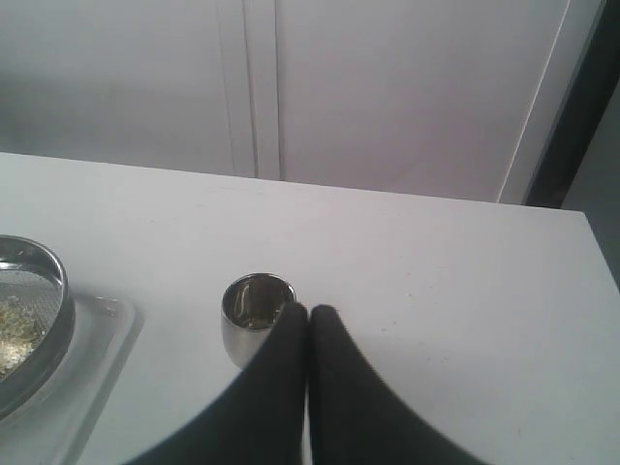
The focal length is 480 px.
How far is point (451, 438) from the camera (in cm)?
42.8
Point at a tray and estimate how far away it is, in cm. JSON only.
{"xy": [48, 430], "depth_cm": 42.8}
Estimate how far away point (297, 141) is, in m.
1.185
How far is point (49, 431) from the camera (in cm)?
42.7
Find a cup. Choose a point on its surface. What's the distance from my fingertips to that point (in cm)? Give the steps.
Where the fingertips would meet: pixel (306, 338), depth ≈ 12.0 cm
Cup: pixel (255, 299), depth ≈ 48.3 cm
Ahead = object depth − fingertip depth = 48.3 − 12.0 = 36.3 cm
Right of the fingertips ≈ -5.4 cm
Down from the fingertips ≈ 5.7 cm
Distance = √(ahead² + right² + down²) = √(36.3² + (-5.4)² + 5.7²) = 37.1 cm
